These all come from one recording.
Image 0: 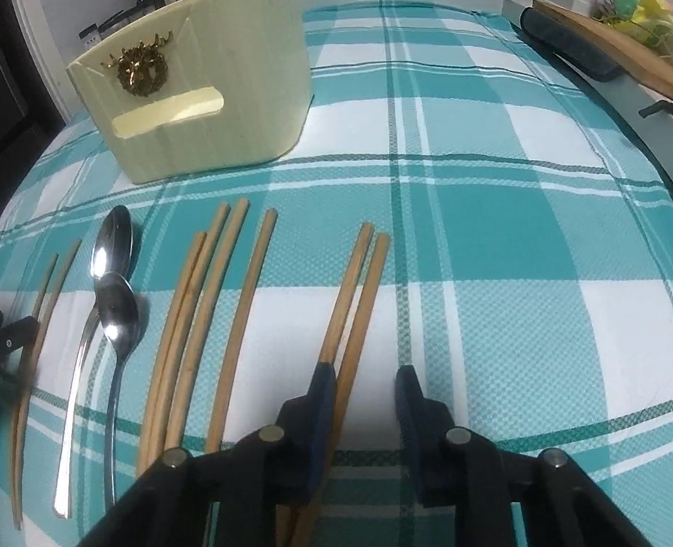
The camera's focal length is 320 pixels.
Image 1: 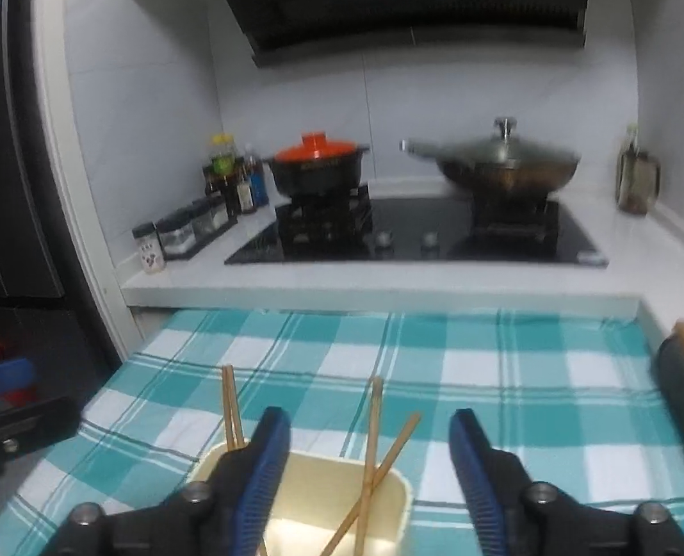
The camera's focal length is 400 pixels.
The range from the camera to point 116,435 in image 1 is 46 centimetres.
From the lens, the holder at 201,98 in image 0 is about 17 centimetres away.
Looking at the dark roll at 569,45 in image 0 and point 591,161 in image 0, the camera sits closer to point 591,161 in image 0.
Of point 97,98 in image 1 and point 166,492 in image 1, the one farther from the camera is point 97,98 in image 1.
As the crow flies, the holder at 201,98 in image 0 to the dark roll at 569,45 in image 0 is 42 centimetres.
